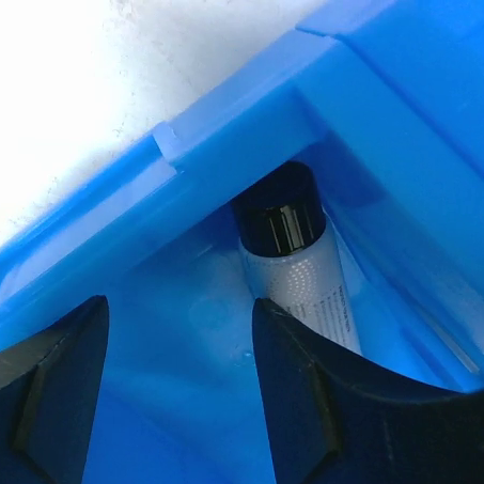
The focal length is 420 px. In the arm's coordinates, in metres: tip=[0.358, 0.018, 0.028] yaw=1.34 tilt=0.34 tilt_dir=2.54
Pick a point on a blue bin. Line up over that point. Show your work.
Blue bin: pixel (401, 98)
Spot straight below the gripper: (172, 274)
Error right in the picture: about 0.034 m
Error up in the picture: about 0.080 m
Picture right, in the arm's axes = (cos(yaw), sin(yaw)) = (cos(1.34), sin(1.34)) = (0.229, 0.973)
Picture up, in the arm's axes = (-sin(yaw), cos(yaw)) = (-0.973, 0.229)
Move = error right * picture right + error up * picture up = 0.034 * (0.229, 0.973) + 0.080 * (-0.973, 0.229) = (-0.070, 0.051) m
New position = tip + move = (0.358, 0.018) + (-0.070, 0.051) = (0.288, 0.069) m
Length of the move = sqrt((-0.070)^2 + 0.051^2) = 0.087 m
Lined up before the move (within 0.02 m)? 0.087 >= 0.02, so no
